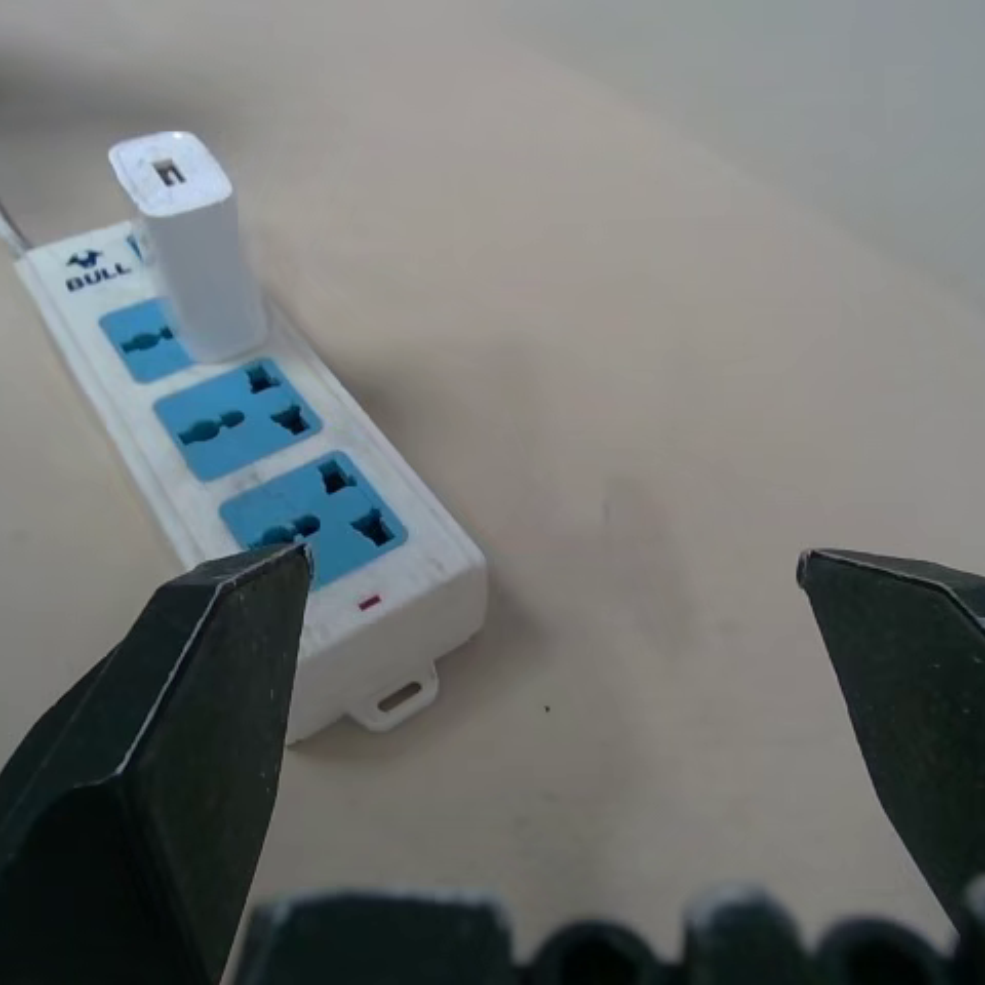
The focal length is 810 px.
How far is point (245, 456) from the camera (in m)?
0.20
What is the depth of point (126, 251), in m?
0.25
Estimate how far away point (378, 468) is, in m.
0.20
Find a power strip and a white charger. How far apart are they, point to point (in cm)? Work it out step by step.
Power strip: pixel (251, 450), depth ~ 20.4 cm
White charger: pixel (175, 183), depth ~ 20.0 cm
Difference across the image ~ 6.8 cm
Depth difference = 20.4 - 20.0 = 0.4 cm
Distance = sqrt(difference across the image**2 + depth difference**2) = sqrt(6.8**2 + 0.4**2) = 6.8 cm
